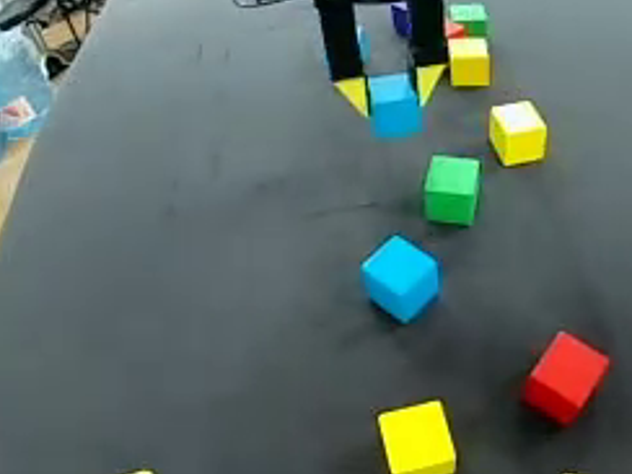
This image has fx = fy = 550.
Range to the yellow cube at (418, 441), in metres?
0.243

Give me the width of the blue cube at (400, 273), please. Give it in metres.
0.041

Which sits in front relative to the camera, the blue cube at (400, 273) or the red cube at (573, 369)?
red cube

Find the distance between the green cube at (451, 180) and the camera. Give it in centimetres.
32.5

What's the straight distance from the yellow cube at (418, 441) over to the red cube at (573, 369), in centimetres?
8.3

